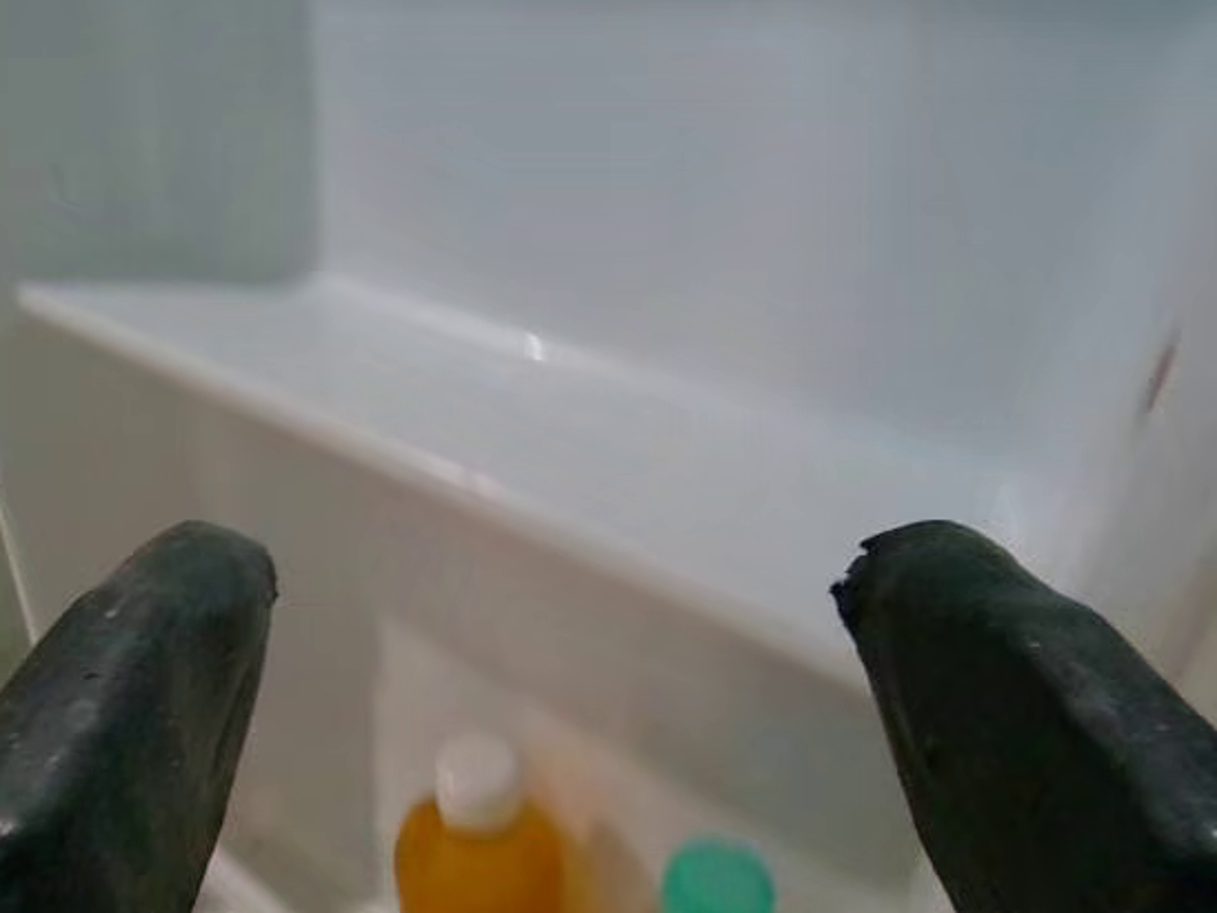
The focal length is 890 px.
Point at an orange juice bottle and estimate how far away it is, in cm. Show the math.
Pixel: (478, 865)
Edges: (400, 894), (562, 894)
Span in the image = 562 - 400 = 162 px
Real span ~ 6.0 cm
Distance = focal length * real span / span in the image = 890 * 6.0 / 162 = 33.0 cm
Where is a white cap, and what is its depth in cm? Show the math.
Pixel: (478, 769)
Edges: (479, 734), (479, 831)
Span in the image = 831 - 734 = 97 px
Real span ~ 3.2 cm
Distance = focal length * real span / span in the image = 890 * 3.2 / 97 = 29.4 cm
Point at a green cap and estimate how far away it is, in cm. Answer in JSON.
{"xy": [716, 898], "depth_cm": 23.1}
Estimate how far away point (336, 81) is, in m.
0.263
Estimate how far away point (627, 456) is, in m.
0.204
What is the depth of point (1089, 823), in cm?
6.2
